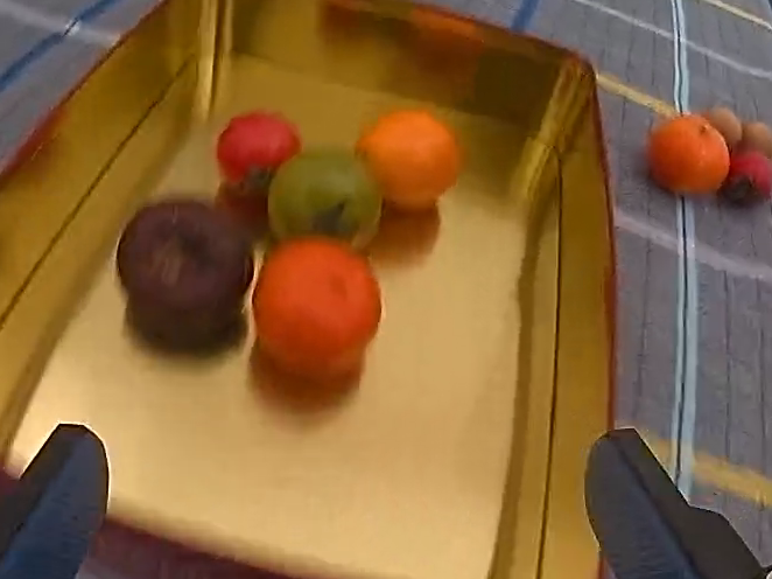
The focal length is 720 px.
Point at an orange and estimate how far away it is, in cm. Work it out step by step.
Position in the image: (414, 158)
Edges: (388, 114), (438, 200)
Span in pixels = sqrt((438 - 388)**2 + (200 - 114)**2) = 99 px
Physical span ~ 3.6 cm
Depth = focal length * physical span / span in pixels = 720 * 3.6 / 99 = 26.2 cm
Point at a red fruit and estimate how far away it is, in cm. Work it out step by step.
Position in the image: (253, 141)
Edges: (227, 182), (280, 116)
Span in pixels = sqrt((280 - 227)**2 + (182 - 116)**2) = 85 px
Physical span ~ 3.1 cm
Depth = focal length * physical span / span in pixels = 720 * 3.1 / 85 = 26.3 cm
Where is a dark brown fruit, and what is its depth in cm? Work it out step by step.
Position in the image: (181, 257)
Edges: (117, 274), (253, 274)
Span in pixels = 253 - 117 = 136 px
Physical span ~ 4.2 cm
Depth = focal length * physical span / span in pixels = 720 * 4.2 / 136 = 22.2 cm
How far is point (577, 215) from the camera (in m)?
0.252
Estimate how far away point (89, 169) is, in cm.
24.8
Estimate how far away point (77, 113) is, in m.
0.225
